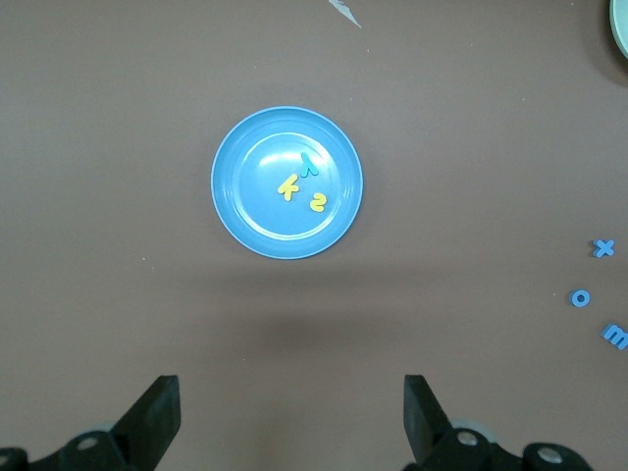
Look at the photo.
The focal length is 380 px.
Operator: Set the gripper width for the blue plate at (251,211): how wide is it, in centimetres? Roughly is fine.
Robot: 20 cm
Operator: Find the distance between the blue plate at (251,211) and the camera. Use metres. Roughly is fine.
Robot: 0.52 m
